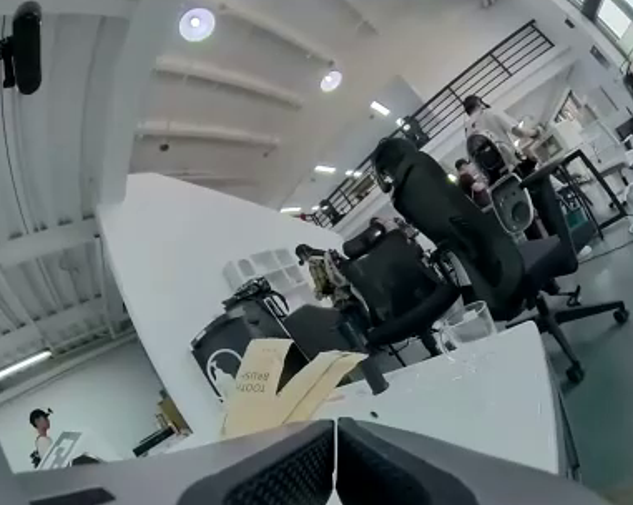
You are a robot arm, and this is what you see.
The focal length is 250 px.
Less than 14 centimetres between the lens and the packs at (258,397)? No
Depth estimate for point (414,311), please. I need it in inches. About 44.5 inches
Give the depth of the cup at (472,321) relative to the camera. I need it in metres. About 0.358 metres
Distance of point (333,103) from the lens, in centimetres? About 590.6 centimetres
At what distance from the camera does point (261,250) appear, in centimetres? About 345.0 centimetres
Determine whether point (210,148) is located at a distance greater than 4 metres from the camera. Yes
